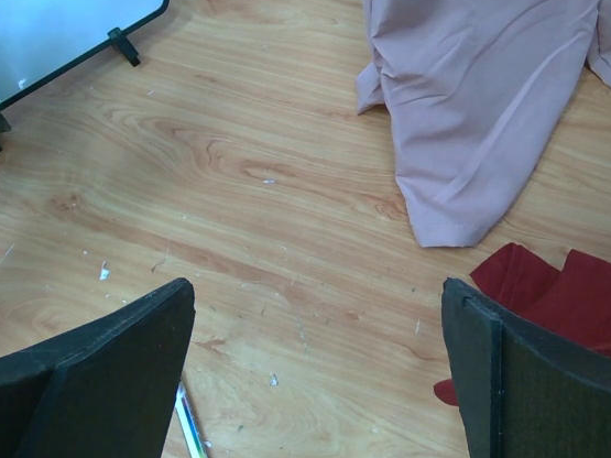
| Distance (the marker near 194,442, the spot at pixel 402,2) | 34.2 centimetres. |
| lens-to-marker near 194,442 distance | 33.7 centimetres. |
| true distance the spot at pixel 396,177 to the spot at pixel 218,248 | 16.2 centimetres. |
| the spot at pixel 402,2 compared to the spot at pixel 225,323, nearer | The spot at pixel 402,2. |
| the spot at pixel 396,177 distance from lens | 39.5 centimetres. |
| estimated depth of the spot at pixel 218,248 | 40.6 centimetres. |
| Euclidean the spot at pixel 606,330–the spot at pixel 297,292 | 22.5 centimetres. |
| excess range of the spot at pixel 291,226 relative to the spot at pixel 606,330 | 9.5 centimetres. |
